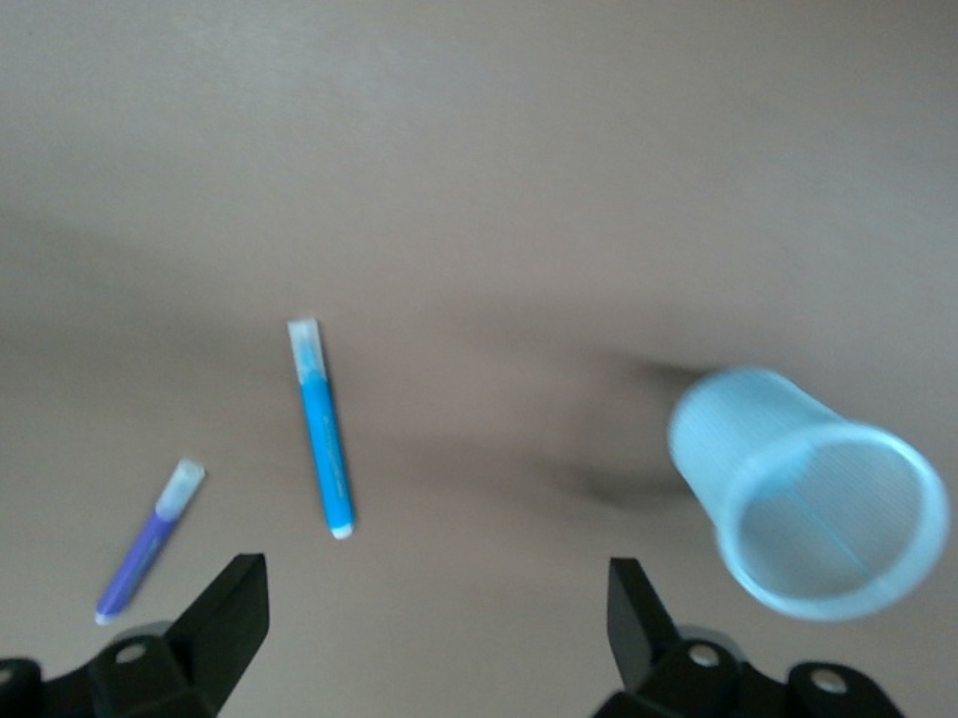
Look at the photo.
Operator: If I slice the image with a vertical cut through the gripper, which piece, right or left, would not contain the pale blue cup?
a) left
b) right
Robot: a
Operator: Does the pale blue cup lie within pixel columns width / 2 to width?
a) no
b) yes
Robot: b
